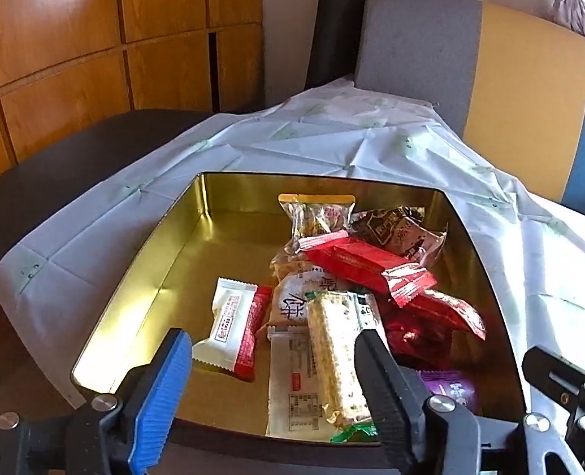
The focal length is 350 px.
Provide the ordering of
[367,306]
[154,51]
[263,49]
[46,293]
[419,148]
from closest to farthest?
[367,306], [46,293], [419,148], [154,51], [263,49]

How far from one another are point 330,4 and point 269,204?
3.321 feet

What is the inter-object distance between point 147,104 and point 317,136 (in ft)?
2.083

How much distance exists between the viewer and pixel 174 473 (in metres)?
0.183

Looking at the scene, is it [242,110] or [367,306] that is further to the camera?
[242,110]

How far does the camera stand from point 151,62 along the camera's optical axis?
2.845 feet

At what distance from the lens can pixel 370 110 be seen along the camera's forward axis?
738mm

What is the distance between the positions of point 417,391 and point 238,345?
6.85 inches

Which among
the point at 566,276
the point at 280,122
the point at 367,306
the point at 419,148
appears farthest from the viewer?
the point at 280,122

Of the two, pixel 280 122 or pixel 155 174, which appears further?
pixel 280 122

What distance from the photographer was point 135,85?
84.3cm

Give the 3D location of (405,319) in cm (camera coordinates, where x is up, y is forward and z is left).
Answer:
(-5.9, 23.7, -8.2)

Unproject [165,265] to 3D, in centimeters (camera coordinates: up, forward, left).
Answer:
(-2.6, 30.7, 11.8)

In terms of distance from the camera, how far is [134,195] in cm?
43.2

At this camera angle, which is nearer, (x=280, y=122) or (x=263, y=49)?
(x=280, y=122)

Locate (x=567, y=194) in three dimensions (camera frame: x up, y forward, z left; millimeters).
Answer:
(136, 828, -862)

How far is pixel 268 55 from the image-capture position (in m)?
1.399

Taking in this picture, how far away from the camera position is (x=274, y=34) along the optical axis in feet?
4.372

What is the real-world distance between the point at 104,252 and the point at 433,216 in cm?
36.1

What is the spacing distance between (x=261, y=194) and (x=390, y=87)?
2.659 feet

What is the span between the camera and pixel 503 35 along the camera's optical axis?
0.760m

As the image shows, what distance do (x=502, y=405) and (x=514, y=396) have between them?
0.60 inches

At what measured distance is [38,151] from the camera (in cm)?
60.3
